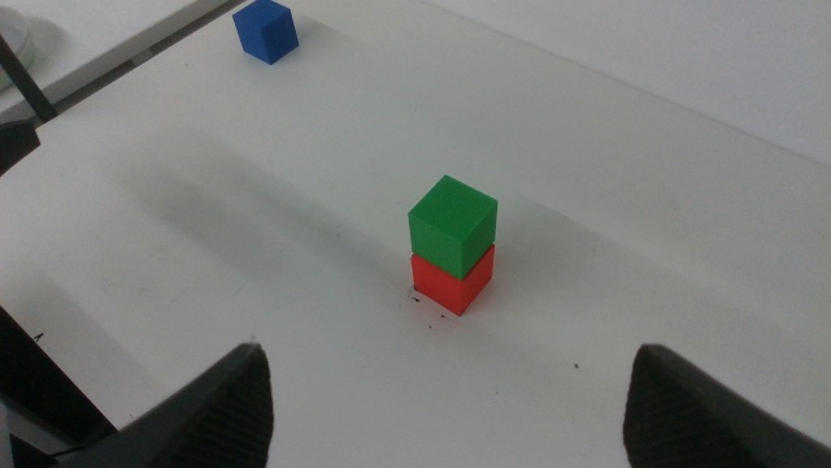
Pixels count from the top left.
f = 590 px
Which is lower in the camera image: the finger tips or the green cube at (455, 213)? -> The finger tips
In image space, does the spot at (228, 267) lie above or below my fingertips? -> Above
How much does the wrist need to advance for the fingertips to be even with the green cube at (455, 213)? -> 30.8 cm
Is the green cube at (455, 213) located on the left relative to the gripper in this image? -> Nope
